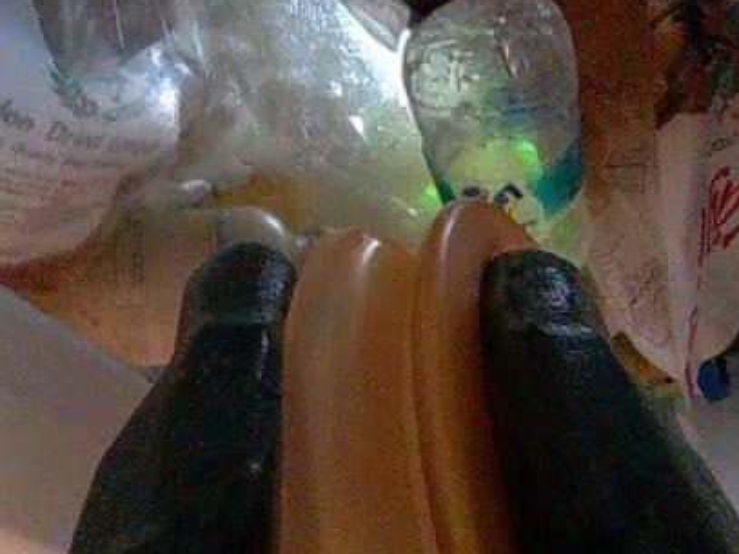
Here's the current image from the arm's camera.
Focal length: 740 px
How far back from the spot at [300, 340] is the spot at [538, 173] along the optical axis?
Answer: 0.160 m
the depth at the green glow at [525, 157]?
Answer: 0.241 m
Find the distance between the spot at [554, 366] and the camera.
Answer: 0.071 m
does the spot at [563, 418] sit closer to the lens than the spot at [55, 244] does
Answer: yes
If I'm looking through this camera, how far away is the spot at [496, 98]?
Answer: 0.233 m
